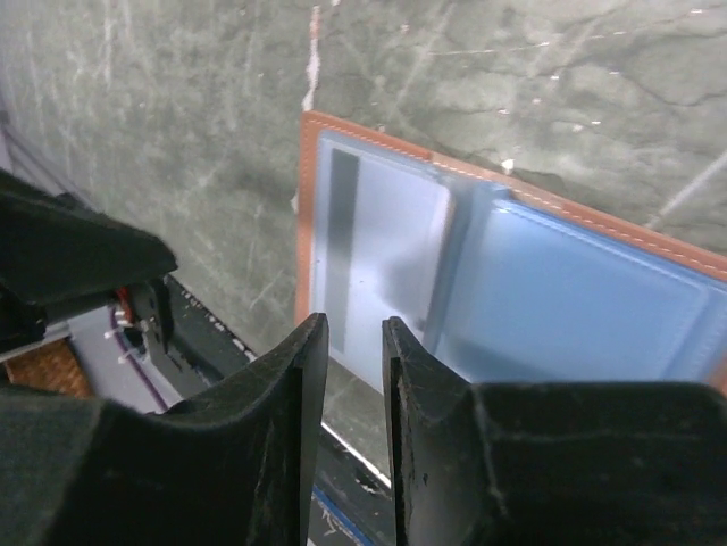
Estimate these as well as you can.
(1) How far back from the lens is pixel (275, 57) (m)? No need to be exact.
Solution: Pixel (275, 57) sits about 0.18 metres away.
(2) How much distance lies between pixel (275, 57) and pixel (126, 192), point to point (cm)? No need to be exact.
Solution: 22 centimetres
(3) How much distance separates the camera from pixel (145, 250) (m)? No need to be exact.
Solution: About 0.16 metres from the camera.
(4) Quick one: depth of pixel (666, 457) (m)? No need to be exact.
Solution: Looks like 0.03 metres.
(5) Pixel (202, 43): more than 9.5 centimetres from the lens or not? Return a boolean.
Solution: True
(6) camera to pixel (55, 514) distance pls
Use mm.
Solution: Somewhere near 29 millimetres.
